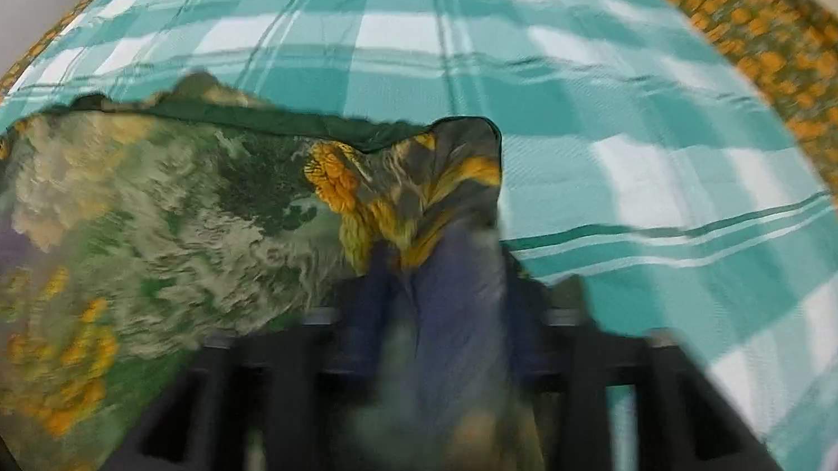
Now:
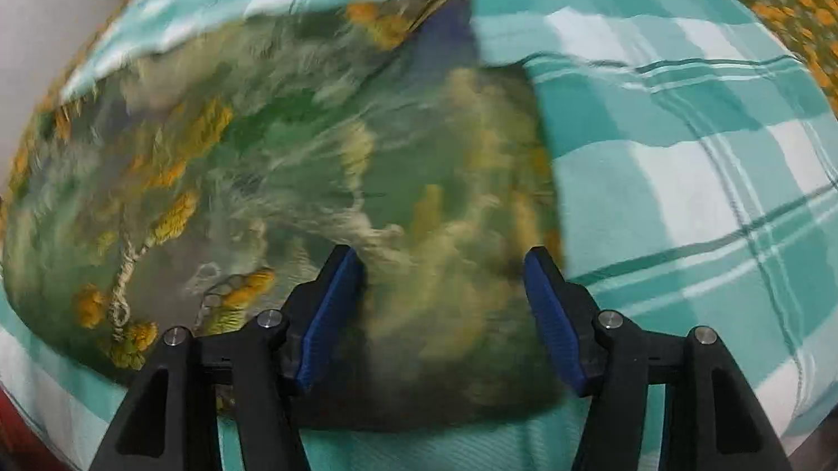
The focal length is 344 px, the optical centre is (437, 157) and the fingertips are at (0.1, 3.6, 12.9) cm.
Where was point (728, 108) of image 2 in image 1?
[769, 277]
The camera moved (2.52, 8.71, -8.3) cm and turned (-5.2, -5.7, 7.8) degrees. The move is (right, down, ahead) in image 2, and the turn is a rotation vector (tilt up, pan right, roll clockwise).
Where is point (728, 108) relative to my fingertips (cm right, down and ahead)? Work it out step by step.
In image 1: (769, 277)
Lens distortion: too large to triangulate
Depth by eye ~ 20.3 cm
Right of the camera ~ 23.6 cm
Down from the camera ~ -3.9 cm
Offset = (right, down, depth) - fingertips = (23.6, -3.9, 20.3) - (0.1, 3.6, 12.9) = (23.5, -7.5, 7.4) cm
Between the fingers? no
